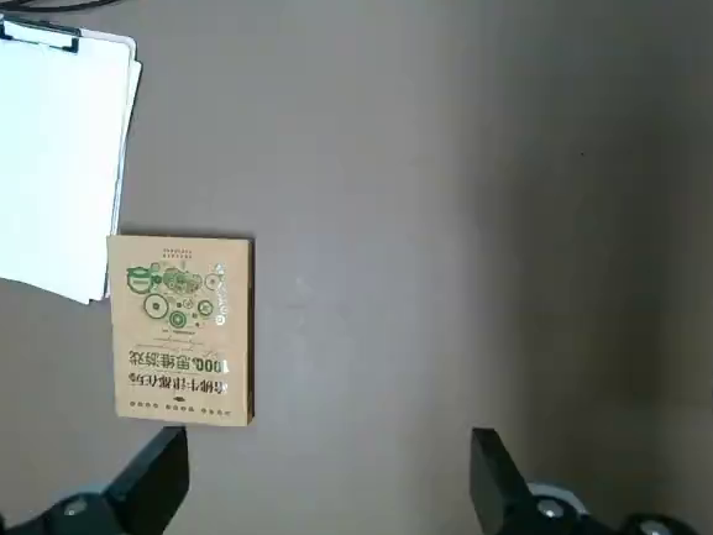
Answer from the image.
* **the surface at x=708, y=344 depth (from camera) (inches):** 21.2
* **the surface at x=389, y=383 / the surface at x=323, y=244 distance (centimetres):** 18.6
